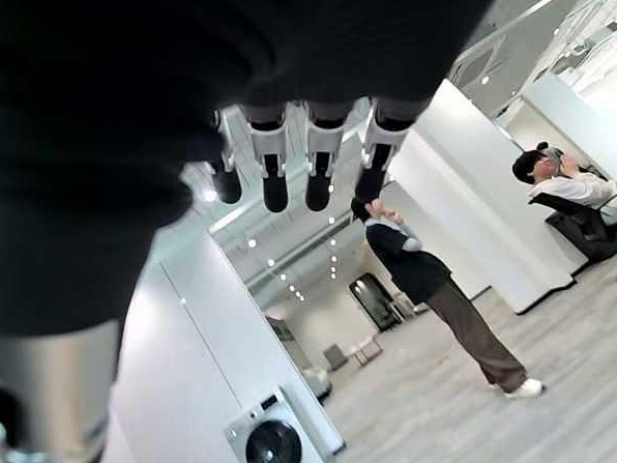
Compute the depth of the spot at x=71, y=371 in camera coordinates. In this image, the depth of the spot at x=71, y=371 is roughly 0.07m.
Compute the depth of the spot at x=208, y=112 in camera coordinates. In this image, the depth of the spot at x=208, y=112 is roughly 0.07m.
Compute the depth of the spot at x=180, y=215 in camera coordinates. In this image, the depth of the spot at x=180, y=215 is roughly 0.07m.
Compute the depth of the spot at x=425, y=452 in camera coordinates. In this image, the depth of the spot at x=425, y=452 is roughly 1.82m.
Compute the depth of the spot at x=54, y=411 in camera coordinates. In this image, the depth of the spot at x=54, y=411 is roughly 0.07m.
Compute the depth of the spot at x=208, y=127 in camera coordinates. In this image, the depth of the spot at x=208, y=127 is roughly 0.07m.
